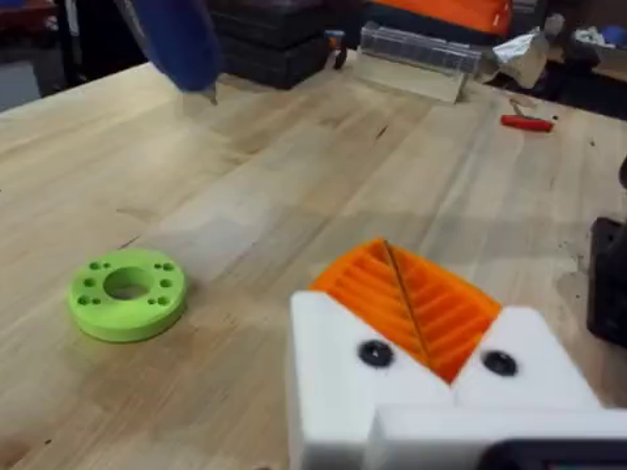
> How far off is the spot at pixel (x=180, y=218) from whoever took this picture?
466 millimetres.
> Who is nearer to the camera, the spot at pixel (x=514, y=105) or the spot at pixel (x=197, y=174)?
The spot at pixel (x=197, y=174).
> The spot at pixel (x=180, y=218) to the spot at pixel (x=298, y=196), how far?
135 millimetres.
